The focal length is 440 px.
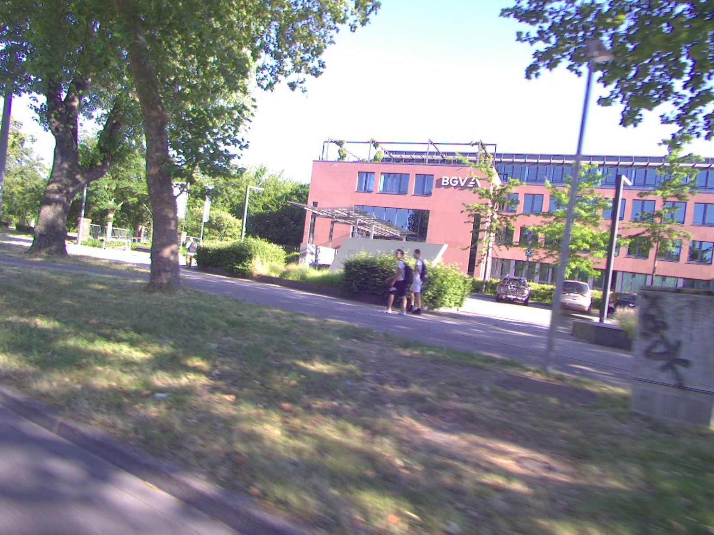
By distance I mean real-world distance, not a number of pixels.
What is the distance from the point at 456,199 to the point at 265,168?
34.2 meters

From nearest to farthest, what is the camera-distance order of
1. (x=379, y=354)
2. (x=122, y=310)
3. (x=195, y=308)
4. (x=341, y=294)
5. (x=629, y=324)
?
(x=379, y=354)
(x=122, y=310)
(x=195, y=308)
(x=629, y=324)
(x=341, y=294)

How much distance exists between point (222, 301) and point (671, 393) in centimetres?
888

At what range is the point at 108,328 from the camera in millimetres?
6596

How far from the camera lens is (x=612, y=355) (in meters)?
9.06

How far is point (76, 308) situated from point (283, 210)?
6177 centimetres

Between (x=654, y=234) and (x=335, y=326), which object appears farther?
(x=654, y=234)

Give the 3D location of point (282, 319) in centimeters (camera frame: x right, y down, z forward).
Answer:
(-147, 100, 890)

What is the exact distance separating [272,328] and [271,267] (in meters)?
12.5

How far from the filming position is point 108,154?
63.8 feet

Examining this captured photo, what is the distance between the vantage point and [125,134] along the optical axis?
20463 millimetres

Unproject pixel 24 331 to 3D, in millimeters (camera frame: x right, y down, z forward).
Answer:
(-4477, 848, 6247)

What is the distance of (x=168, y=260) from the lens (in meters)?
10.7

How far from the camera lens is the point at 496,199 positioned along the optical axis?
3084 centimetres

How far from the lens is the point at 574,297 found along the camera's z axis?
75.5 feet

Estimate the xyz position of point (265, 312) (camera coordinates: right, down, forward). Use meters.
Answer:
(-1.93, 0.93, 9.54)

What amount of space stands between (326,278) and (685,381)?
13085 mm

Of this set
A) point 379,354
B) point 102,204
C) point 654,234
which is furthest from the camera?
point 102,204

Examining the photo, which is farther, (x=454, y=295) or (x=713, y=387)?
(x=454, y=295)

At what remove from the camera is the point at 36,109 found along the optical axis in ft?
59.5

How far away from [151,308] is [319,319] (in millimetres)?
3298

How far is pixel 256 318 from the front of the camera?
8.80 m

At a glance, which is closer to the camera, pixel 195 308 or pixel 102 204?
pixel 195 308
